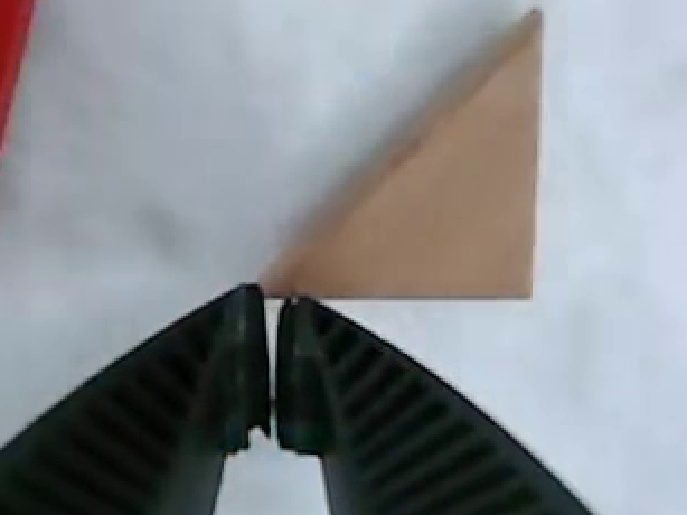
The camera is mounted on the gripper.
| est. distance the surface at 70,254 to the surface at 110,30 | 3 cm |
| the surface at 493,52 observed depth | 14 cm |
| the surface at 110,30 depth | 13 cm |
